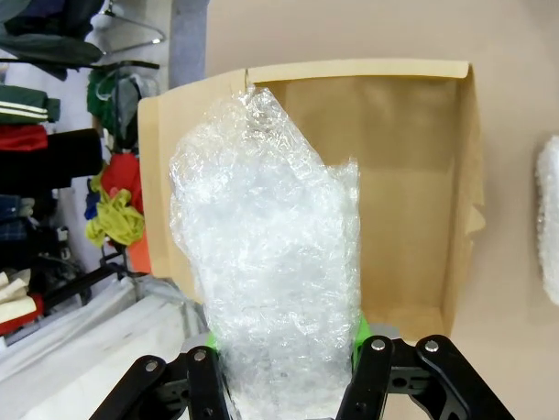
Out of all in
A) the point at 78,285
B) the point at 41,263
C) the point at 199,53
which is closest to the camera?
the point at 199,53

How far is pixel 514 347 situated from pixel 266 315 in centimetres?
36.3

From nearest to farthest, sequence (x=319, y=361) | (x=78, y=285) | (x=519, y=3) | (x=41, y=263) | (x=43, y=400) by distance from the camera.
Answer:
1. (x=319, y=361)
2. (x=519, y=3)
3. (x=43, y=400)
4. (x=78, y=285)
5. (x=41, y=263)

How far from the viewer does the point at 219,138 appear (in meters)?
0.09

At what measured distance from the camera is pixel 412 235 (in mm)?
324

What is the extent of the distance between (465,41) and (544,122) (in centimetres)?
11.3

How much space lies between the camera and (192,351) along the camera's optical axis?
107 mm

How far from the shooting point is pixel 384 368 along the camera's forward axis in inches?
3.64

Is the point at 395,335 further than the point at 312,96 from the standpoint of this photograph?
No

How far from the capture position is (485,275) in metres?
0.30

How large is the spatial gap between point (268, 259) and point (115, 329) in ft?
5.26

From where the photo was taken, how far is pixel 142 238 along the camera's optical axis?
4.685 ft

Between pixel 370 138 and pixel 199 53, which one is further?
pixel 199 53

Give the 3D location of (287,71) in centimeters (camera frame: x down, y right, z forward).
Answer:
(-11.1, 0.6, 25.0)

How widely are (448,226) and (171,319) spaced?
5.039ft

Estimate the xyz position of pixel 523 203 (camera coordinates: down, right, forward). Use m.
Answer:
(-0.008, 0.246, 0.272)

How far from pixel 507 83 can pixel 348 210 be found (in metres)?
0.28

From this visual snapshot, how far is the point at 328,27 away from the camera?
1.026 feet

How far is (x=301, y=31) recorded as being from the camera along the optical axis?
1.066 feet

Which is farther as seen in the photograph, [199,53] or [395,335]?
[199,53]

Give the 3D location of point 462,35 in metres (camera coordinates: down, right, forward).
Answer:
(-0.173, 0.179, 0.262)

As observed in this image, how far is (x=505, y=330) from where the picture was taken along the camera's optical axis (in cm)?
30.1

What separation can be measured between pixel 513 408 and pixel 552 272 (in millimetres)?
231
